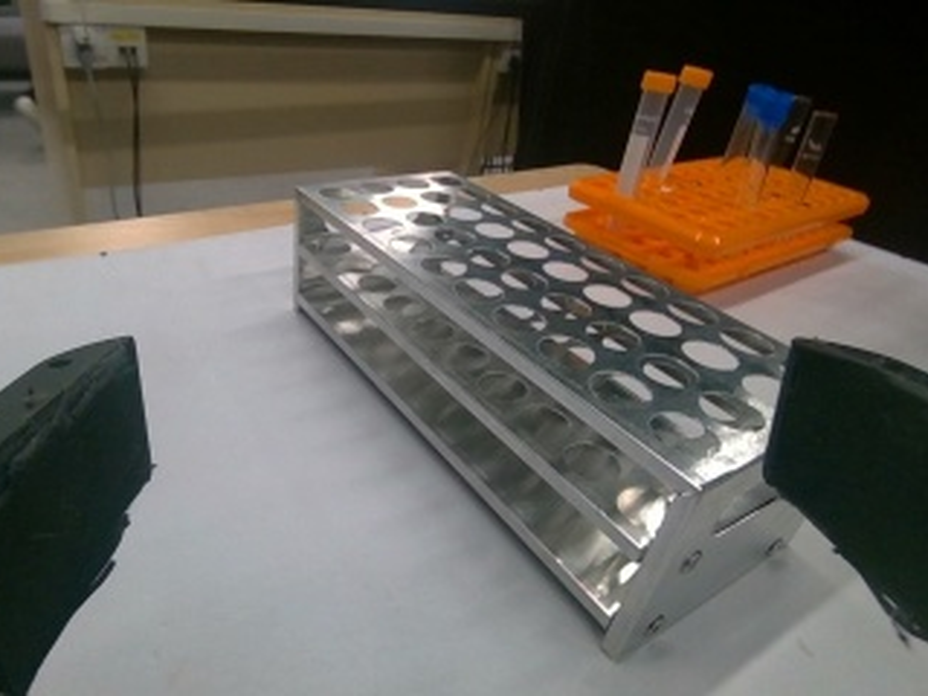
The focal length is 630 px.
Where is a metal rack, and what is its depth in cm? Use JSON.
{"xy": [581, 384], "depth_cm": 19.2}
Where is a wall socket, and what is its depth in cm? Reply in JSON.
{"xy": [105, 36], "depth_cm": 133.4}
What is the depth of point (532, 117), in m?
1.541
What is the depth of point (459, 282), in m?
0.244
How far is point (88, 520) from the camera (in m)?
0.074
